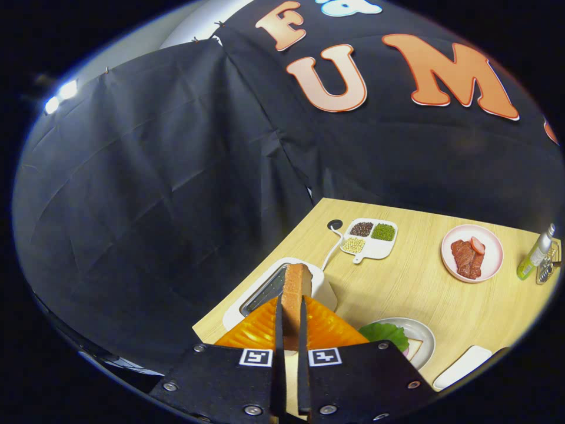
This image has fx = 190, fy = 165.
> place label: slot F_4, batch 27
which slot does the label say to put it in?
slot F_4
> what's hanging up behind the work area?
black fabric with big letters on it
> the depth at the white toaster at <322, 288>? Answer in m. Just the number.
0.316
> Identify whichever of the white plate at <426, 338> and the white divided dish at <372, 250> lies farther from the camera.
white divided dish
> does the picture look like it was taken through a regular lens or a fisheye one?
it looks like a fisheye shot, with a curved view and dark corners.
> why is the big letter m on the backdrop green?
it's not green, the m is orange.
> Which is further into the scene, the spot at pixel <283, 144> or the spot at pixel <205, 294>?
spot at pixel <283, 144>
